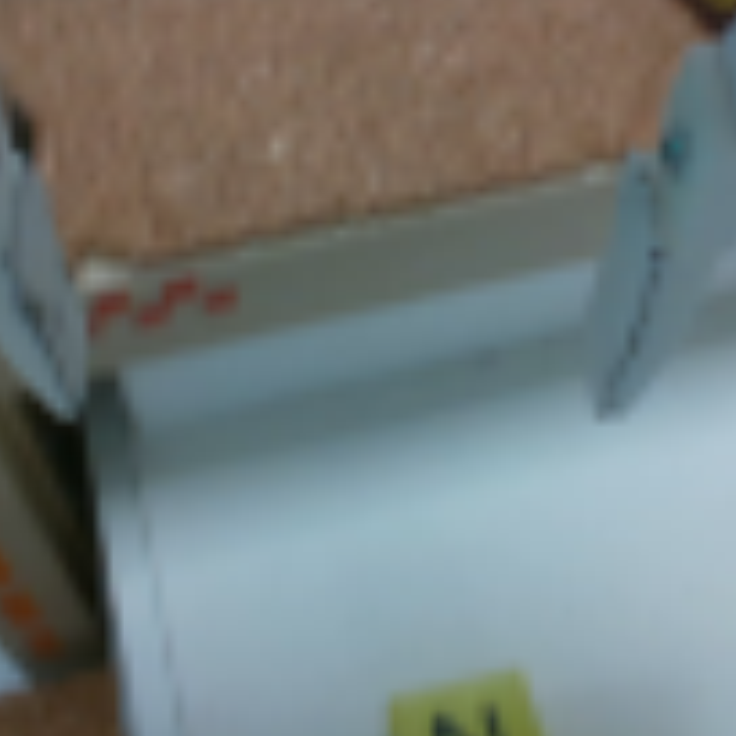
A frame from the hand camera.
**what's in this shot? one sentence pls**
A blurry close-up with gripper fingers at both sides, over a pale flat surface with a grey edge strip, a speckled brown area and a square-cornered item with a dark mark.

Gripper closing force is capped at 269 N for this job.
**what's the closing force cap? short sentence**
The closing force is capped at 269 N.

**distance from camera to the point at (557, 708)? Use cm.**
30.5

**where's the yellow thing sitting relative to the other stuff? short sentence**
It's on or just above the pale flat surface, at the bottom of the view.

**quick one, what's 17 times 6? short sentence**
17 times 6 is 102.

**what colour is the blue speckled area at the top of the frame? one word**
Brown

